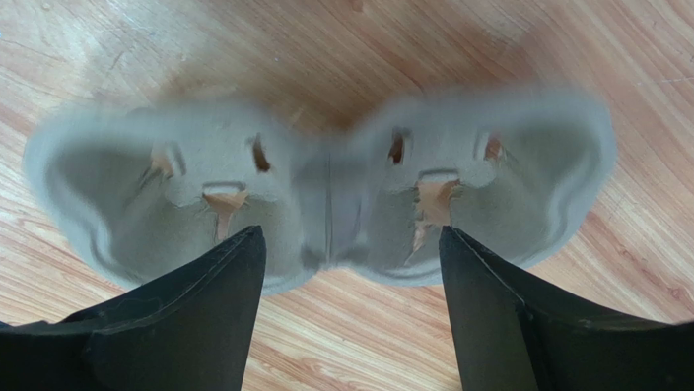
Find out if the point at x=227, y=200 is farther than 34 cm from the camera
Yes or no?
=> no
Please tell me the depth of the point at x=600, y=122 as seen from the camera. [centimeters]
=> 19.4
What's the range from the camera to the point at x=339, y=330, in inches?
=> 10.4
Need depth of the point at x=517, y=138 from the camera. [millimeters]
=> 200
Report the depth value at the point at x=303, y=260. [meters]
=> 0.225
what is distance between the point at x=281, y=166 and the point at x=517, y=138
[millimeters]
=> 113
